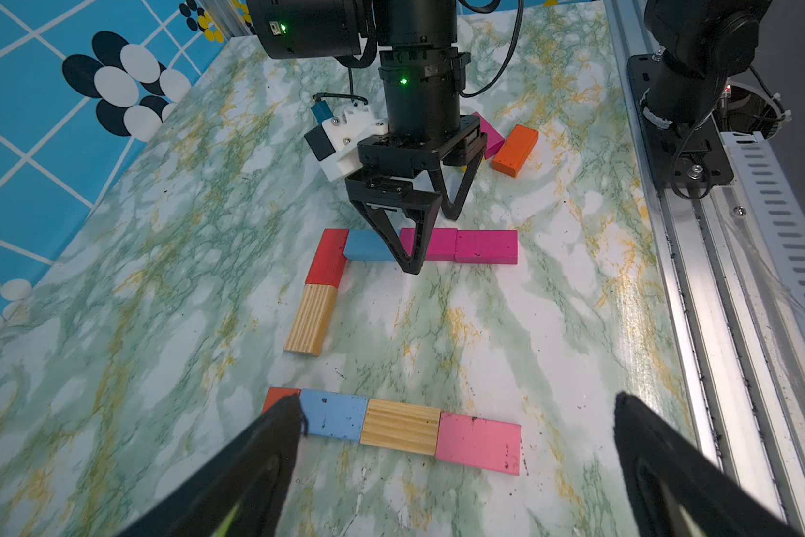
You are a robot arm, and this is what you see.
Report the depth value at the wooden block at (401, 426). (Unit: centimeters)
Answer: 24.8 cm
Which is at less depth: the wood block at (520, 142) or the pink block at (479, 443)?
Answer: The pink block
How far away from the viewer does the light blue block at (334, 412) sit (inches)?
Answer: 10.2 in
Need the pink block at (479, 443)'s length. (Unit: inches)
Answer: 2.3 in
